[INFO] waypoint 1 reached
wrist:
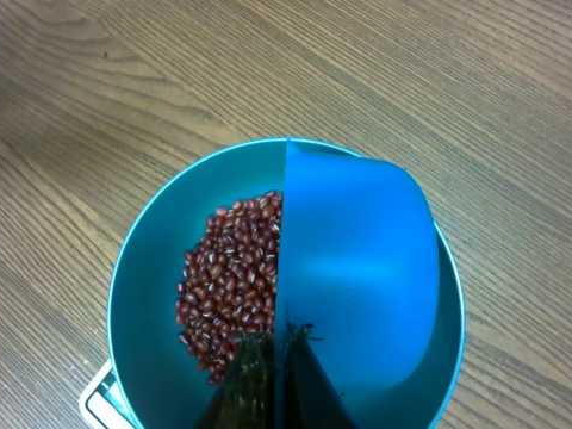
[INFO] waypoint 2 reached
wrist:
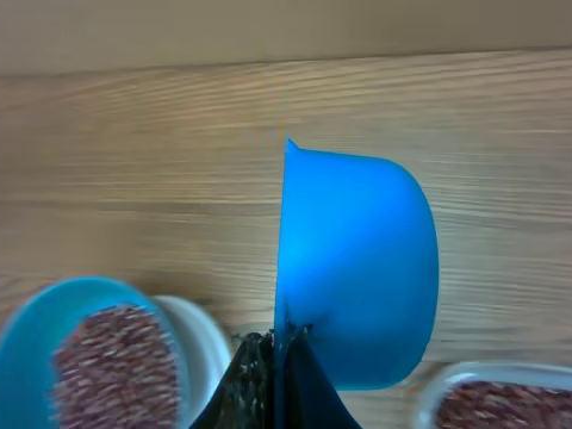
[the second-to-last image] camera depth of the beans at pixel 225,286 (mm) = 222
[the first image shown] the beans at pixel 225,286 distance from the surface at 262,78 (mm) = 176
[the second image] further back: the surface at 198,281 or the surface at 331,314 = surface at 198,281
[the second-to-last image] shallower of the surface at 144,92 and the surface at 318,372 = surface at 318,372
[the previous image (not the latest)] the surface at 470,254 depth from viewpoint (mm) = 280
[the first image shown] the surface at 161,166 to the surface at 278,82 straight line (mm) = 114
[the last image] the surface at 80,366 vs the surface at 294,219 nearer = surface at 294,219
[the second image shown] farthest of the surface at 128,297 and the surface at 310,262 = surface at 128,297
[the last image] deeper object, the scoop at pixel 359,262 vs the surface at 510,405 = surface at 510,405
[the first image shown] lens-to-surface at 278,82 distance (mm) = 310
